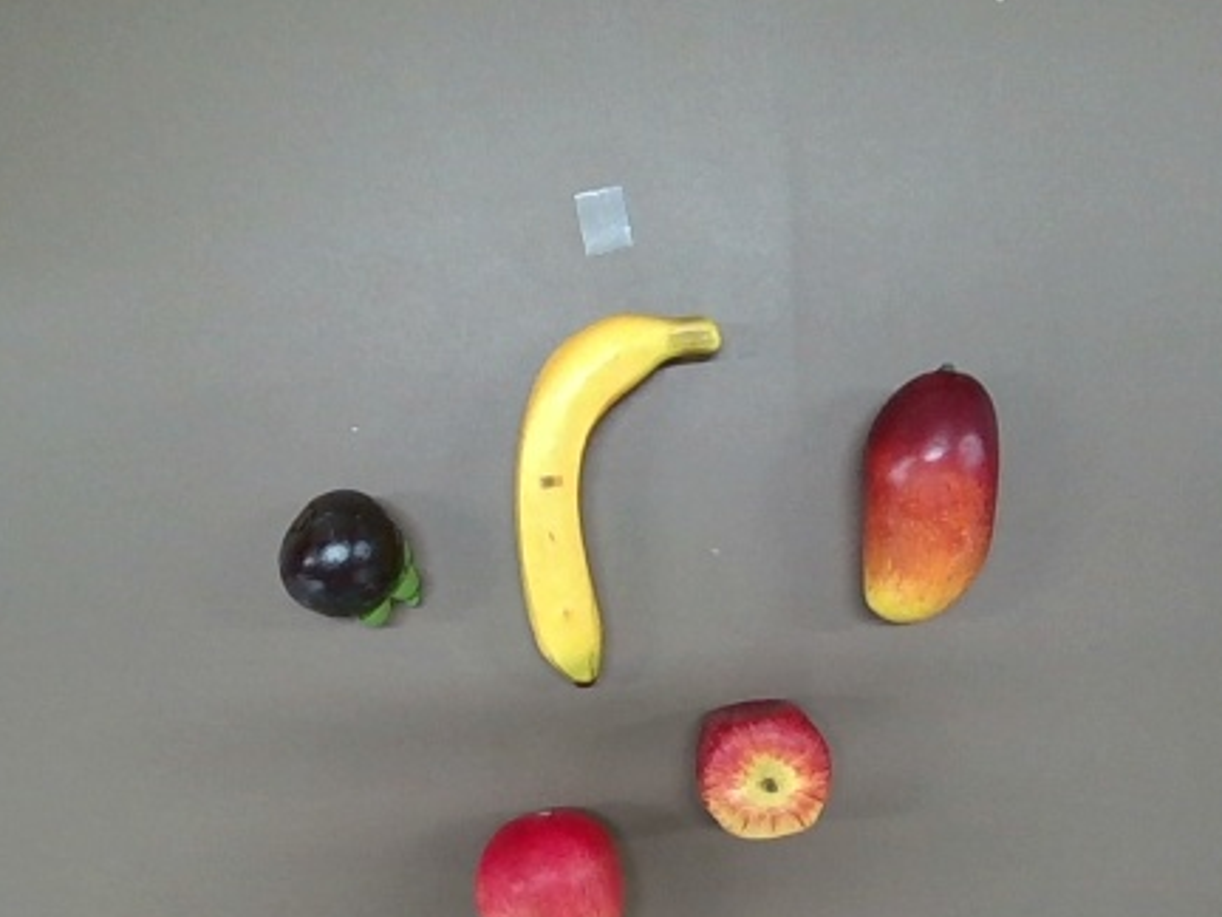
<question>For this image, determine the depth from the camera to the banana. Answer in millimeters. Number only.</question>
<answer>520</answer>
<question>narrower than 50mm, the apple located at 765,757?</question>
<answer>no</answer>
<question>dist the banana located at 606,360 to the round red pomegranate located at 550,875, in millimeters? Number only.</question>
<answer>251</answer>
